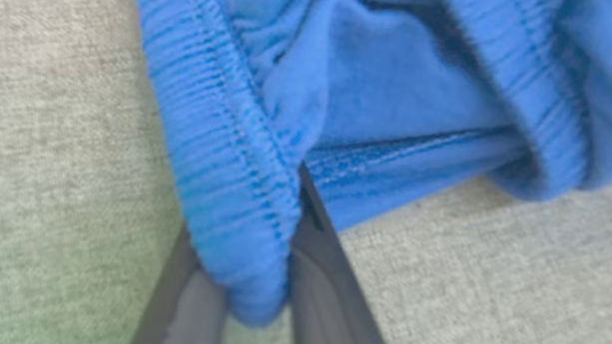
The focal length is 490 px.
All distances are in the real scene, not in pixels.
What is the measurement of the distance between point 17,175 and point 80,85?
0.022m

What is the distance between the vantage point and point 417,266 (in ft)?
0.360

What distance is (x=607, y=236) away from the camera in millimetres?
129

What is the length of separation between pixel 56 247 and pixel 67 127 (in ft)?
0.078

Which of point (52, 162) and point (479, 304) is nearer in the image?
point (52, 162)

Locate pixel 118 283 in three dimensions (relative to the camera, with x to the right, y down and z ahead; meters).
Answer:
(-0.035, 0.021, 0.088)

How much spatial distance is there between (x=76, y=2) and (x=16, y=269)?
57mm

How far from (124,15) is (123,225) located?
4.6cm

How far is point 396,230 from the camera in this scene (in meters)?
0.112

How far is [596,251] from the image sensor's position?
4.99 inches

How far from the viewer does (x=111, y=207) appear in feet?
0.298

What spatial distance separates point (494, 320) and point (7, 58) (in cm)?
11.7

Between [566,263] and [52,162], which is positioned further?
[566,263]

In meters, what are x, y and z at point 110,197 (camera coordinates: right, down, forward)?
(-0.038, 0.005, 0.091)

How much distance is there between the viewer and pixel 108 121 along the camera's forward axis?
0.094 m

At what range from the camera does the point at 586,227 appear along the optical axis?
0.127 meters

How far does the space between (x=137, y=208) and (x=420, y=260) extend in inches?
2.39

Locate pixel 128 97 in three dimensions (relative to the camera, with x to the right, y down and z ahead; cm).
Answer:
(-3.7, -1.6, 9.7)

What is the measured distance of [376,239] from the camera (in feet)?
0.360

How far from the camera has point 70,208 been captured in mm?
88
